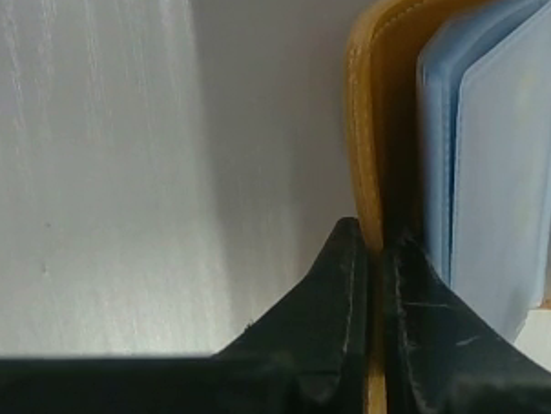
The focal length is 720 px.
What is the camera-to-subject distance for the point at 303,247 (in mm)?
168

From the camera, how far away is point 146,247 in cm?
15.5

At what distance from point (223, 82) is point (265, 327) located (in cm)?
6.4

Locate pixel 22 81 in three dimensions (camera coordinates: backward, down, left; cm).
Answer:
(-13.0, -2.2, 4.4)

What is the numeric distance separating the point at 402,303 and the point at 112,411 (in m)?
0.067

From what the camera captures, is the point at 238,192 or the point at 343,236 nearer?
the point at 343,236

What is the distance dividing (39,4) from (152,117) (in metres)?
0.029

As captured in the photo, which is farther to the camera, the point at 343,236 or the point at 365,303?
the point at 343,236

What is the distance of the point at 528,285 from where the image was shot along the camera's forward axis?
0.175 metres

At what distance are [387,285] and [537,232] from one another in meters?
0.080

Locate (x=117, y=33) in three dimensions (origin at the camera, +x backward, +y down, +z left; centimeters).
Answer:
(-13.0, -3.1, 2.8)

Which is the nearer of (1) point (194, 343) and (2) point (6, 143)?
(2) point (6, 143)

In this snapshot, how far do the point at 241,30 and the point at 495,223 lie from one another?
2.52 inches

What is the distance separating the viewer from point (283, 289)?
6.80 inches

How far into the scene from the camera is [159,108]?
5.49 inches

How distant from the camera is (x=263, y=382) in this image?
3.7 cm

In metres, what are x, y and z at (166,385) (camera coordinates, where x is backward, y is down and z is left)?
(-0.035, 0.008, 0.005)

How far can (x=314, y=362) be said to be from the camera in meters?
0.078

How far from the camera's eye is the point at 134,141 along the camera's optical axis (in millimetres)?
142

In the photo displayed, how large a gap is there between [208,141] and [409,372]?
84mm

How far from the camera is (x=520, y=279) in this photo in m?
0.169

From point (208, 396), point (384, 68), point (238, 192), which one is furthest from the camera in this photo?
point (238, 192)

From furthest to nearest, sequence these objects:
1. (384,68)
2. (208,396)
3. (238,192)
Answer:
(238,192) > (384,68) > (208,396)
